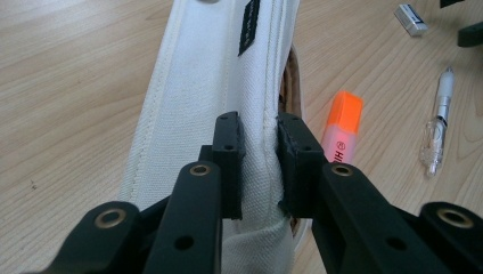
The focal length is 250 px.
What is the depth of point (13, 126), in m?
0.160
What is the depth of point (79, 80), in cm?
18.3
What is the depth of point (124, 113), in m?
0.179
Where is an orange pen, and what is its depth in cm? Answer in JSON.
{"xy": [341, 131], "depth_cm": 19.3}
